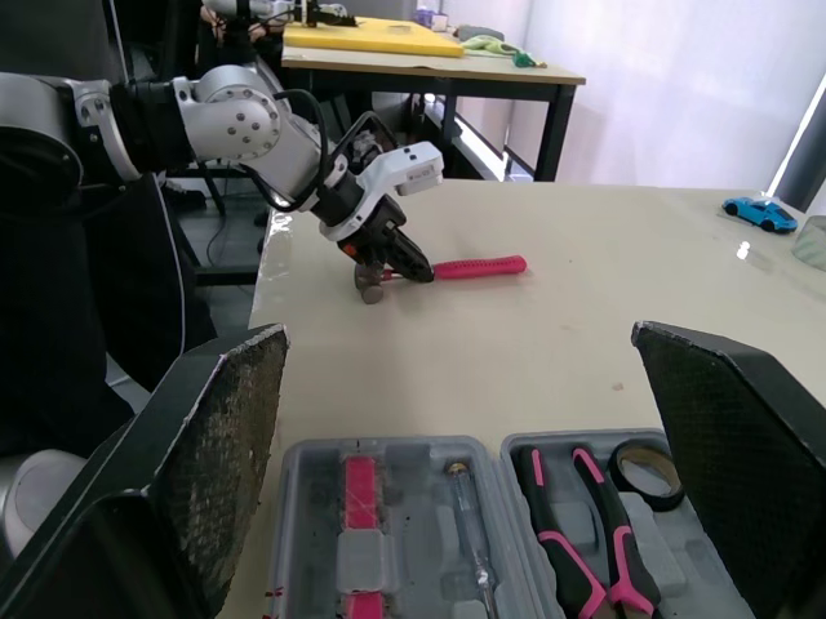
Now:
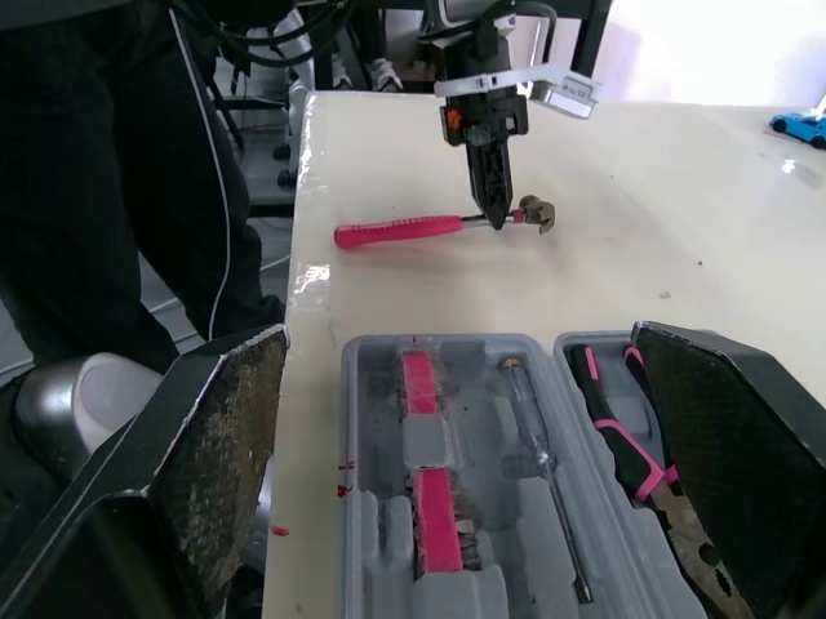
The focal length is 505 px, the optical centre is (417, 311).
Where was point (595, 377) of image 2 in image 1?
[541, 483]
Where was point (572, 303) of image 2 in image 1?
[524, 398]
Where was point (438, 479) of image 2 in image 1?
[370, 604]
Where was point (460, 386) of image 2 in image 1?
[404, 492]
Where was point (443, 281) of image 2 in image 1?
[395, 375]
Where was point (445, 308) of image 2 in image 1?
[396, 405]
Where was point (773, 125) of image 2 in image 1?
[726, 208]
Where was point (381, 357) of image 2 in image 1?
[324, 462]
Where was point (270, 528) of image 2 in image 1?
out of view
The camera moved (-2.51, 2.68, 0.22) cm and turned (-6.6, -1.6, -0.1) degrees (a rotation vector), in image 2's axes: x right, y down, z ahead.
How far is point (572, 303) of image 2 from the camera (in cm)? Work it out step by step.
In image 1: (524, 398)
Lens distortion: small
Corrected for the turn = (524, 398) rotated by (6.6, 1.6, 0.1) degrees = (537, 340)
Disparity in y = 340 - 303 = 37 px
Pixels from centre = 340 - 311 = 29 px
Depth = (focal length · move down - pixels from centre · move ahead) / disparity = (505 · 2.68 - 29 · 0.22) / 37 = (1353.4 - 6.38) / 37 = 1347.02 / 37 = 36.4 cm
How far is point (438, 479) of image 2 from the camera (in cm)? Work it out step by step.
In image 1: (370, 604)
Lens distortion: small
Corrected for the turn = (370, 604) rotated by (6.6, 1.6, 0.1) degrees = (386, 530)
Disparity in x = 386 - 438 = -52 px
Pixels from centre = 386 - 417 = -31 px
Depth = (focal length · move right - pixels from centre · move ahead) / disparity = (505 · (-2.51) - (-31) · 0.22) / (-52) = (-1267.55 - (-6.82)) / (-52) = -1260.73 / (-52) = 24.2 cm
